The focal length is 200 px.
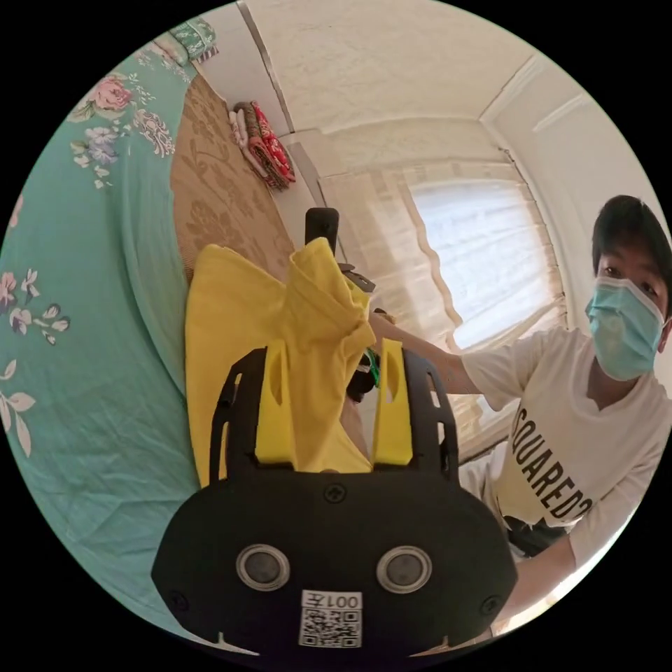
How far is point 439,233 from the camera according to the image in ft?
4.577

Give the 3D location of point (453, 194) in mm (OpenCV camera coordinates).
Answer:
(1059, -1376, 1353)

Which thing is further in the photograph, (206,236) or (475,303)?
(475,303)

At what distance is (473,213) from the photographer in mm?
1391

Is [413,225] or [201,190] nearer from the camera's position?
[201,190]

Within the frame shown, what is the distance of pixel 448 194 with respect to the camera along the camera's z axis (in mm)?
1352

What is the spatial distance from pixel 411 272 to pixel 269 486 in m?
1.599

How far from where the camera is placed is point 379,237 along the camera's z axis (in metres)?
1.356

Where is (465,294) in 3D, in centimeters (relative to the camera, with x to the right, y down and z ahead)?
(107.9, -40.8, 148.2)

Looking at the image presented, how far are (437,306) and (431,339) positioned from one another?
0.268 meters

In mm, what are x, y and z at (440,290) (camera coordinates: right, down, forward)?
(818, -414, 1463)

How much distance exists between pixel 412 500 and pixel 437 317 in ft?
5.464

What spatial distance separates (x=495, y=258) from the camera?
1.469 m

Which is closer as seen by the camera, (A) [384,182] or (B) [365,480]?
(B) [365,480]

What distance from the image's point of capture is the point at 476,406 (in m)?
1.725

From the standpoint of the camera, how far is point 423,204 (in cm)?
135.1

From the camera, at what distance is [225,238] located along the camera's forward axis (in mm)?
338

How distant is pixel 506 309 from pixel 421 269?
1.062 m

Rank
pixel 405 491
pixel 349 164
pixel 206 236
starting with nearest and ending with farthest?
pixel 405 491 → pixel 206 236 → pixel 349 164

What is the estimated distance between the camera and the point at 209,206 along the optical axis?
11.77 inches

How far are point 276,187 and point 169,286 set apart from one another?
1.491m

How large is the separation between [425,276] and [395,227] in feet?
1.481

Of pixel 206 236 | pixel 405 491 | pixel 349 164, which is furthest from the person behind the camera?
pixel 349 164
